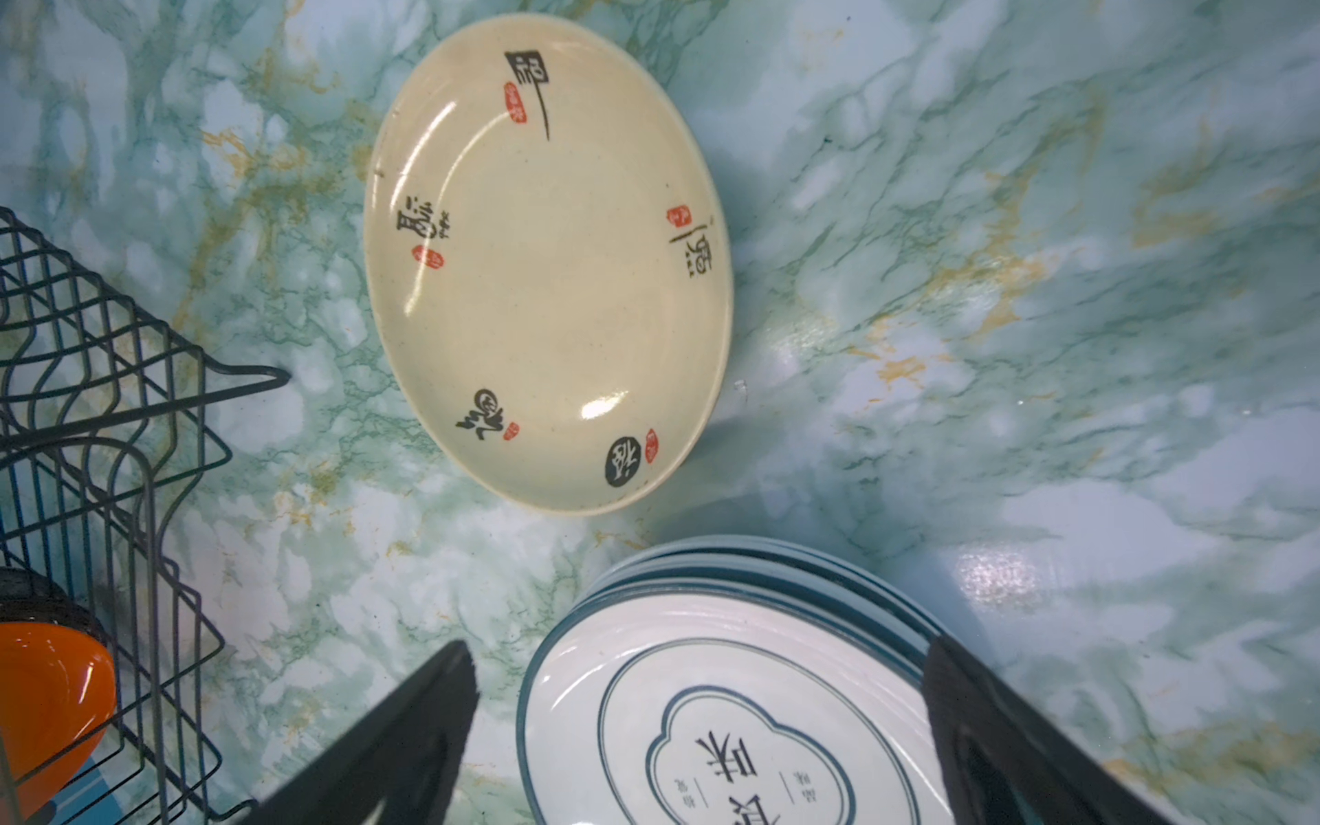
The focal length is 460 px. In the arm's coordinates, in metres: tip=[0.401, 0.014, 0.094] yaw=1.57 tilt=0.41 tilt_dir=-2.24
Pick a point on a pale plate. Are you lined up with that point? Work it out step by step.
Pale plate: pixel (547, 238)
Where the gripper would land: (763, 499)
Offset right in the picture ~ -0.081 m
Offset up in the picture ~ 0.088 m
Picture right, in the arm's axes = (cos(yaw), sin(yaw)) = (cos(1.57), sin(1.57)) = (0.001, 1.000)
Picture up, in the arm's axes = (-sin(yaw), cos(yaw)) = (-1.000, 0.001)
Move = offset right * picture right + offset up * picture up = -0.081 * (0.001, 1.000) + 0.088 * (-1.000, 0.001) = (-0.088, -0.081) m
Target = tip + move = (0.401, 0.014) + (-0.088, -0.081) = (0.313, -0.067) m
Distance to move = sqrt((-0.088)**2 + (-0.081)**2) = 0.120 m
Lined up (within 0.02 m)? 0.120 >= 0.02, so no
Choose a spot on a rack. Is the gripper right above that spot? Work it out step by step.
Rack: pixel (153, 376)
Where the gripper would land: (763, 499)
Offset right in the picture ~ -0.385 m
Offset up in the picture ~ 0.021 m
Picture right, in the arm's axes = (cos(yaw), sin(yaw)) = (cos(1.57), sin(1.57)) = (0.001, 1.000)
Picture up, in the arm's axes = (-sin(yaw), cos(yaw)) = (-1.000, 0.001)
Move = offset right * picture right + offset up * picture up = -0.385 * (0.001, 1.000) + 0.021 * (-1.000, 0.001) = (-0.021, -0.385) m
Target = tip + move = (0.401, 0.014) + (-0.021, -0.385) = (0.380, -0.371) m
Distance to move = sqrt((-0.021)**2 + (-0.385)**2) = 0.386 m
Lined up (within 0.02 m)? 0.386 >= 0.02, so no
